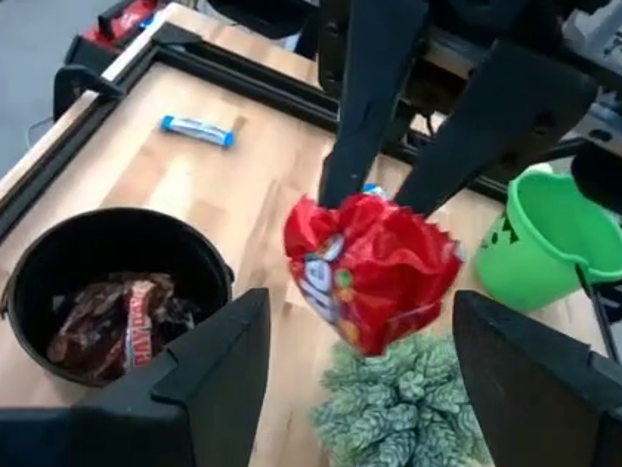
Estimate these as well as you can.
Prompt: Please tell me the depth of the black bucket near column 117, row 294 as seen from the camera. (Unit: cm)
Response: 38.2 centimetres

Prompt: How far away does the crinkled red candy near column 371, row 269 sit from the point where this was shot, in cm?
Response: 11.7 centimetres

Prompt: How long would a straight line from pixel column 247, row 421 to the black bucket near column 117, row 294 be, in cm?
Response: 33.0 centimetres

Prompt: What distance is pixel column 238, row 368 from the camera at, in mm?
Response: 77 millimetres

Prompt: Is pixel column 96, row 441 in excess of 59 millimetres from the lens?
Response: nope

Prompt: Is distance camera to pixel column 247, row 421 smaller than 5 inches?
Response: yep

